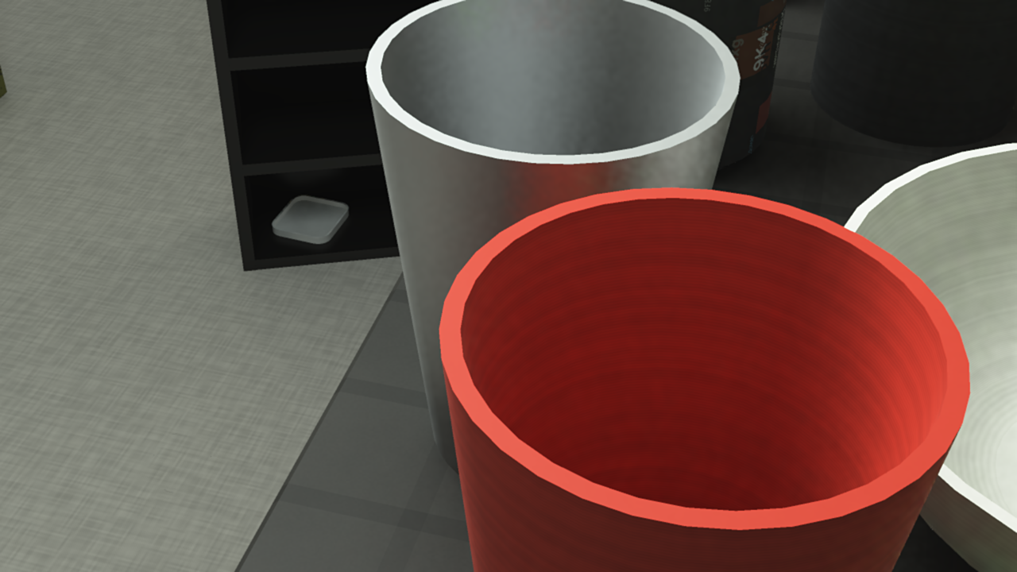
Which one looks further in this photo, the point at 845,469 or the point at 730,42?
the point at 730,42

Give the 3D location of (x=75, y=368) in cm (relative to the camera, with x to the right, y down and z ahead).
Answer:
(-55.7, 10.6, 165.1)

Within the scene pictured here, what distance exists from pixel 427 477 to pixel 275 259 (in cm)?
153.6

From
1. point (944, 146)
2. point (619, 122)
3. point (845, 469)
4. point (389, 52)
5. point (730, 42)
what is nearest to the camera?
point (845, 469)

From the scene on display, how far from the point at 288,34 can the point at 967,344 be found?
4.714ft

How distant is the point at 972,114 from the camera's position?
1.434ft

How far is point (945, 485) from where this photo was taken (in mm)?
245

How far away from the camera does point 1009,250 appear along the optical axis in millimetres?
347

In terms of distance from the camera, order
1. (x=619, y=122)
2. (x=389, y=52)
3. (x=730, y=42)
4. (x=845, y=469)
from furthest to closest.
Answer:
(x=730, y=42), (x=619, y=122), (x=389, y=52), (x=845, y=469)

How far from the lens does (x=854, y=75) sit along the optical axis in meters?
0.442

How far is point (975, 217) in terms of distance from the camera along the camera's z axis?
0.343 meters

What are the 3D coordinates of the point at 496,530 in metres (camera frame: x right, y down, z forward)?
(-0.002, 0.034, 0.179)

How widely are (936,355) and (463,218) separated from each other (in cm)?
10.1

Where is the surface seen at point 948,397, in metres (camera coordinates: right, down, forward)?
(0.059, 0.015, 0.173)

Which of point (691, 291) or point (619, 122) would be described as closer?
point (691, 291)

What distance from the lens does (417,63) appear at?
28.8 centimetres

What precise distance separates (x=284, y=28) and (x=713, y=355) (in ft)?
5.052

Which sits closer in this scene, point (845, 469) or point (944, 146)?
point (845, 469)

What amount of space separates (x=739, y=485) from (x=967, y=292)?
13.7cm

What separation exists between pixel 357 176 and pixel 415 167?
5.602ft

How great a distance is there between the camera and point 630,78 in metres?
0.301

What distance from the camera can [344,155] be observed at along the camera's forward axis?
1.739 metres

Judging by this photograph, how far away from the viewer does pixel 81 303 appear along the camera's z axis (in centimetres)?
175.6
